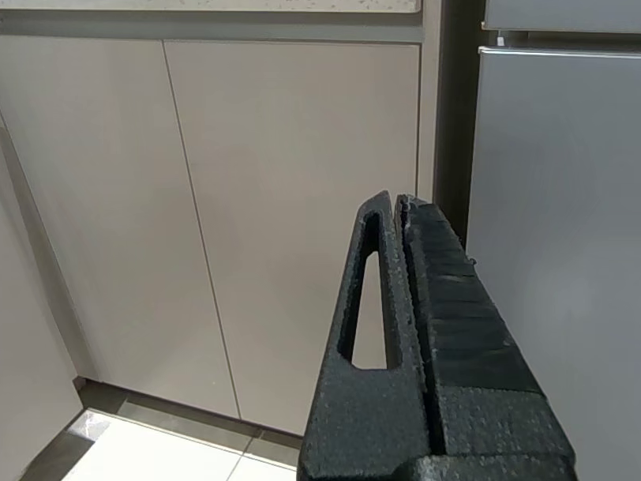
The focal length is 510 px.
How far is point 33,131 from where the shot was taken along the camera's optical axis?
763 mm

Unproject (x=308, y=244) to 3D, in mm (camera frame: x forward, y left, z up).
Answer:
(682, 15, -5)

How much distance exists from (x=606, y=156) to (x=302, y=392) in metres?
0.599

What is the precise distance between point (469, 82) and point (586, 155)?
0.163m

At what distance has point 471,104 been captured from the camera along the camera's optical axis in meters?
0.540

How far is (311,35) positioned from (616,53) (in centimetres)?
30.0

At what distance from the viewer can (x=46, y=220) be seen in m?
0.852

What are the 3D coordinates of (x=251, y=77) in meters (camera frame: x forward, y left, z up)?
(0.592, 0.079, 0.187)

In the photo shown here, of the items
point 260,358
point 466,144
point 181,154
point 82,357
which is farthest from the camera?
point 82,357

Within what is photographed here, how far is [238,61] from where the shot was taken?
1.925ft

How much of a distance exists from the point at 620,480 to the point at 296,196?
0.514 m

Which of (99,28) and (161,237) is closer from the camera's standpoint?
(99,28)

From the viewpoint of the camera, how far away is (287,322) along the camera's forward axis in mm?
770

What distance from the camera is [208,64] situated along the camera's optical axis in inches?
23.76

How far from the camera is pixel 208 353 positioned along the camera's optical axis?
877mm

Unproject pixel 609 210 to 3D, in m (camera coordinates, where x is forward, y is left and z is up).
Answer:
(0.430, -0.254, 0.026)

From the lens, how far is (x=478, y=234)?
493 mm

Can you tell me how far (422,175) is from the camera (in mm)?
572

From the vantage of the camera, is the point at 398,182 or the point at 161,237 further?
the point at 161,237

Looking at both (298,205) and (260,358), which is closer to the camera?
(298,205)

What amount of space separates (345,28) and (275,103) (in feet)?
0.401

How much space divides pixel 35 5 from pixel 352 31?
401 millimetres

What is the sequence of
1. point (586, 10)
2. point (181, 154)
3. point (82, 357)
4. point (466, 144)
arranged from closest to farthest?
point (586, 10), point (466, 144), point (181, 154), point (82, 357)
